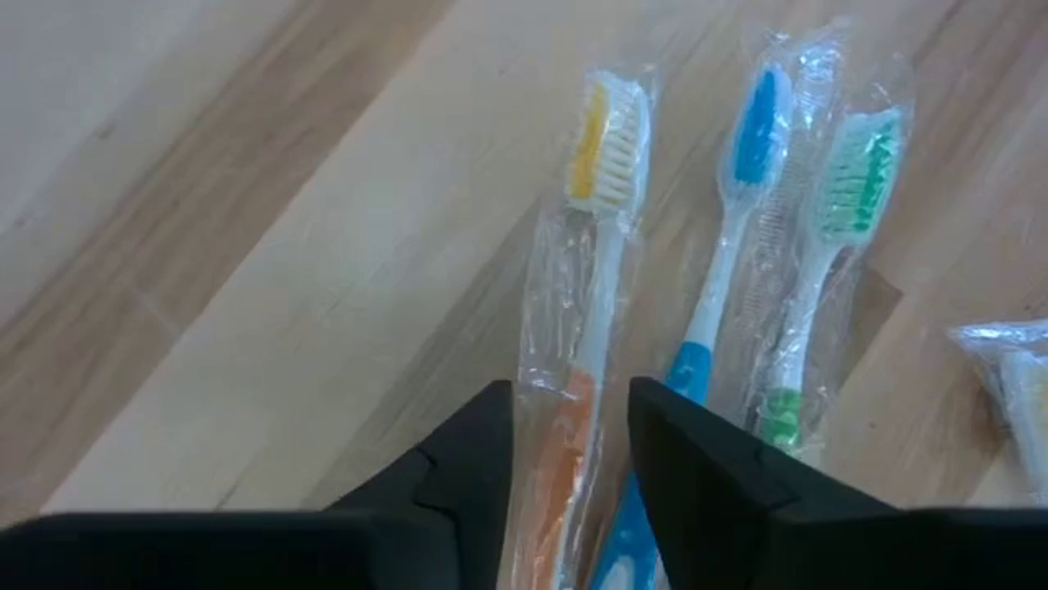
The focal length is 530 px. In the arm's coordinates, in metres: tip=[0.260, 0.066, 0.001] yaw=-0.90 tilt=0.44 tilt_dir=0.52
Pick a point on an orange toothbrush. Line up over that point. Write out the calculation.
Orange toothbrush: at (600, 312)
Where the gripper would land: (568, 387)
Error right in the picture ~ 0.007 m
Error up in the picture ~ 0.017 m
Picture right, in the arm's axes = (cos(yaw), sin(yaw)) = (cos(-0.90), sin(-0.90)) = (0.622, -0.783)
Picture up, in the arm's axes = (-sin(yaw), cos(yaw)) = (0.783, 0.622)
Move = error right * picture right + error up * picture up = 0.007 * (0.622, -0.783) + 0.017 * (0.783, 0.622) = (0.018, 0.005) m
Goal = tip + move = (0.260, 0.066) + (0.018, 0.005) = (0.278, 0.071) m
Length of the move = sqrt(0.018**2 + 0.005**2) = 0.019 m
Lined up before moving (within 0.02 m)? 0.019 < 0.02, so yes
